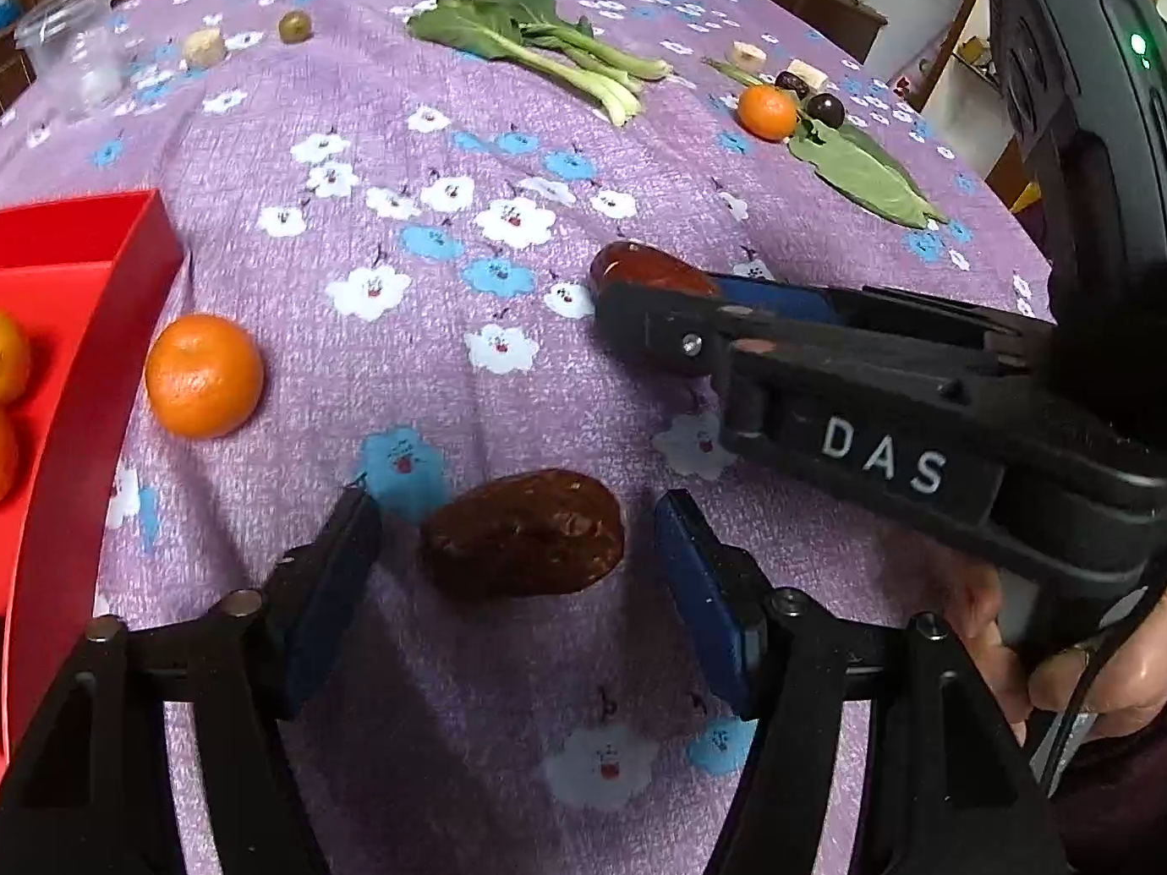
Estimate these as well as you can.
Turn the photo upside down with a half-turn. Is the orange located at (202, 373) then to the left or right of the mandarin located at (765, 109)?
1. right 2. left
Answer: 1.
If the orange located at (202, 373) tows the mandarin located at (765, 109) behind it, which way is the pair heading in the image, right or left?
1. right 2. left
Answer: 2.
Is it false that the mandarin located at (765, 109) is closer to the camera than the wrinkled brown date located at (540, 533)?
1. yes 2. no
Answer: 1.
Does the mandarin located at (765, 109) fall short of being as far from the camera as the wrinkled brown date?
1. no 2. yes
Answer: 1.
